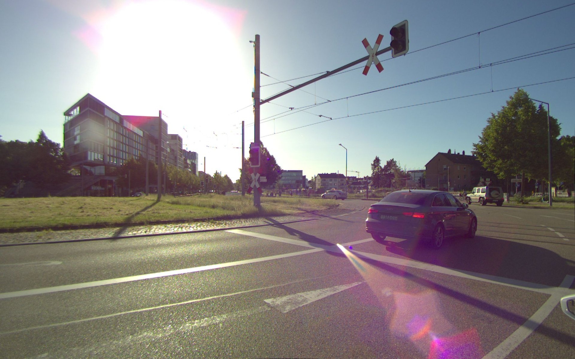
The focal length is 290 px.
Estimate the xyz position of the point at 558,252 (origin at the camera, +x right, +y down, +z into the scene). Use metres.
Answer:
(6.07, 1.55, 6.65)

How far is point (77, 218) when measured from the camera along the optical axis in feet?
32.6

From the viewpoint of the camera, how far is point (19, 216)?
11047 millimetres

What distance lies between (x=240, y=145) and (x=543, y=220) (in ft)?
88.7

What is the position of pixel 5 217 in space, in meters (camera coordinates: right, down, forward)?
(-10.56, 1.26, 10.97)

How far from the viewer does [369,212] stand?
7245mm

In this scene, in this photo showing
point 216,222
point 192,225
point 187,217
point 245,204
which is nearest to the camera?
point 192,225

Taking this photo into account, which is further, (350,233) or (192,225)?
(192,225)

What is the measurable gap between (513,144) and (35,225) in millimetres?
38151

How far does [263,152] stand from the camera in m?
79.0

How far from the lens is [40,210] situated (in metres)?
13.5

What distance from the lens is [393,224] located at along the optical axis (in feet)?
21.8

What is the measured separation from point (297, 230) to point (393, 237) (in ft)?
11.5

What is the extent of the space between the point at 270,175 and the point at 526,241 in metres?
71.5

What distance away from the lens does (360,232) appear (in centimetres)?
732

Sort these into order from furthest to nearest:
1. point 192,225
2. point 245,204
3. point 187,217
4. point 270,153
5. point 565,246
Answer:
point 270,153 > point 245,204 > point 187,217 > point 192,225 > point 565,246

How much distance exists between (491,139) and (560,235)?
2780cm

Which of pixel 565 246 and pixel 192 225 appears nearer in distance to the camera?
pixel 565 246

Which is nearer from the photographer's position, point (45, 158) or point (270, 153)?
point (45, 158)

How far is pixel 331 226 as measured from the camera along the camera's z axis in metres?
10.4

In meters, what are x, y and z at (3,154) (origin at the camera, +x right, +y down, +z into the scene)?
(-50.84, -4.64, 52.30)

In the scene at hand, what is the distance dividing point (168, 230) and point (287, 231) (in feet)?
12.1

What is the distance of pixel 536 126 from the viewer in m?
30.0
